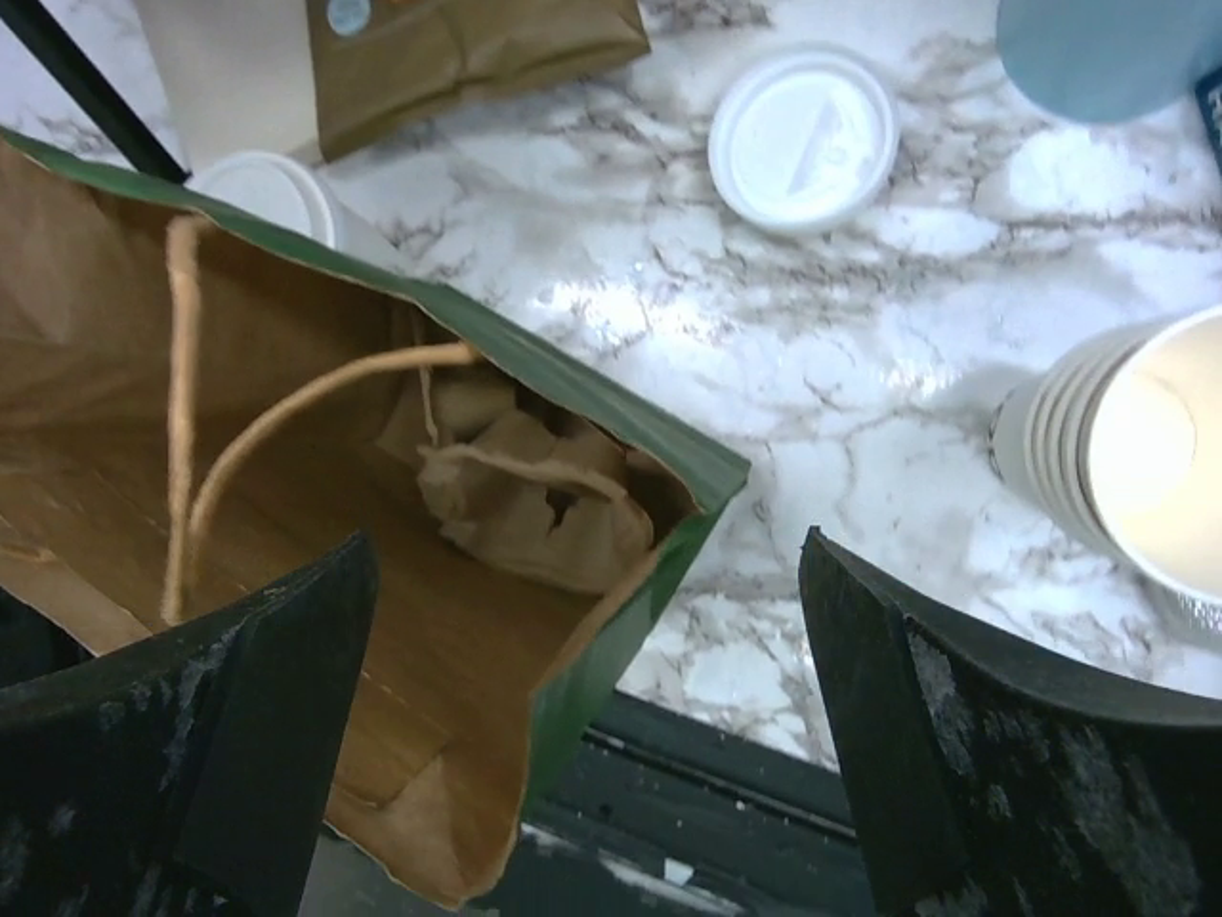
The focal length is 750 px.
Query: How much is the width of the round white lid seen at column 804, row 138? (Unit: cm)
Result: Approximately 9.2 centimetres.
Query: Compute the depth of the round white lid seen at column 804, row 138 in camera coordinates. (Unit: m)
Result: 0.381 metres, roughly.
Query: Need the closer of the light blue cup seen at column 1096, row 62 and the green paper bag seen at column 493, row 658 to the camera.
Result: The green paper bag is closer.
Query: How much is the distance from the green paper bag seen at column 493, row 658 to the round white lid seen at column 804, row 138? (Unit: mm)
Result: They're about 295 millimetres apart.
